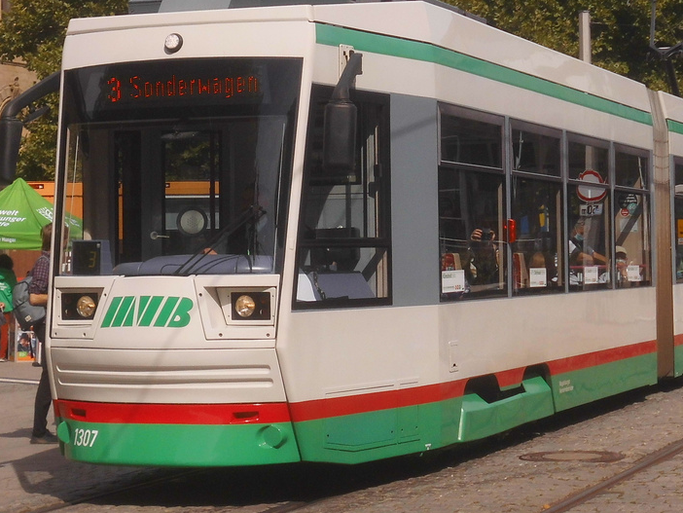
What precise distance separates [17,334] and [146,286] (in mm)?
15302

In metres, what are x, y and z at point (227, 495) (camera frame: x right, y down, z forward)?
(-0.72, 1.51, 9.84)

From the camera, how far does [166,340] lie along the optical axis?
889cm

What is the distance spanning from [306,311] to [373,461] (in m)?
2.50

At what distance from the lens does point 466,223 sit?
10385mm

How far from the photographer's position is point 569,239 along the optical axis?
1239 cm

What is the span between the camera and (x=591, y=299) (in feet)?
42.3

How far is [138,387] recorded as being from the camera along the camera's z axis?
9011 millimetres

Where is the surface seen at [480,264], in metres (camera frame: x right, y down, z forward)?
(0.96, 0.05, 10.61)

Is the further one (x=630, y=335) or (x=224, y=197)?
(x=630, y=335)

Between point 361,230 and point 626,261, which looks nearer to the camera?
point 361,230

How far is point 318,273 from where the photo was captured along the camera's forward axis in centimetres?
903

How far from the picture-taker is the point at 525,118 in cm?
1150

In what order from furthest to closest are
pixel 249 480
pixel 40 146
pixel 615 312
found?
1. pixel 40 146
2. pixel 615 312
3. pixel 249 480

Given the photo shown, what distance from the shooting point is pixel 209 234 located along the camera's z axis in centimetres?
903

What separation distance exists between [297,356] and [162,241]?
1118mm

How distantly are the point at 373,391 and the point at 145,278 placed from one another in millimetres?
1547

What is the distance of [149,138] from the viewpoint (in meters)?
9.32

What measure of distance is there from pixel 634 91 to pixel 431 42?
5.21 meters

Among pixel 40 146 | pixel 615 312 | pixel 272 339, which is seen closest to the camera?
pixel 272 339

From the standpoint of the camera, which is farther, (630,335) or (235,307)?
(630,335)

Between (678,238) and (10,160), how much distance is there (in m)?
8.20

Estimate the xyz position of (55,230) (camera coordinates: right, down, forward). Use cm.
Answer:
(-176, -16, 953)
